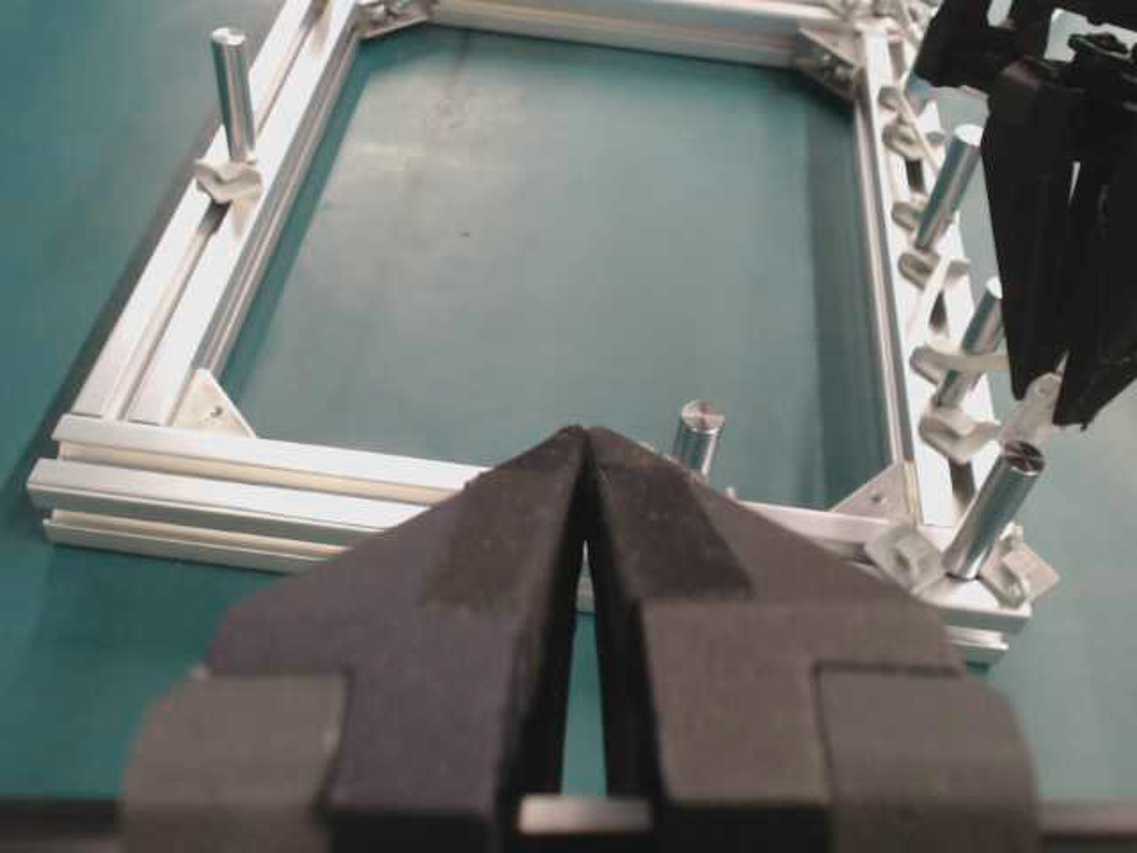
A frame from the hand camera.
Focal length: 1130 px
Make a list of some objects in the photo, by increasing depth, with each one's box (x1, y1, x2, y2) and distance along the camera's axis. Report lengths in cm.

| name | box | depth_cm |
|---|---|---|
| silver metal rod | [943, 442, 1045, 579] | 30.1 |
| silver metal rod | [672, 400, 725, 478] | 30.4 |
| metal clip | [865, 522, 945, 594] | 34.2 |
| metal clip | [981, 524, 1061, 608] | 34.3 |
| aluminum profile frame | [28, 0, 1030, 663] | 34.5 |
| silver metal rod | [934, 277, 1004, 409] | 35.8 |
| metal clip | [918, 407, 1000, 466] | 37.5 |
| metal clip | [910, 341, 1009, 384] | 39.8 |
| silver metal rod | [211, 27, 256, 162] | 40.4 |
| silver metal rod | [915, 124, 982, 251] | 40.5 |
| metal clip | [892, 194, 927, 231] | 45.1 |

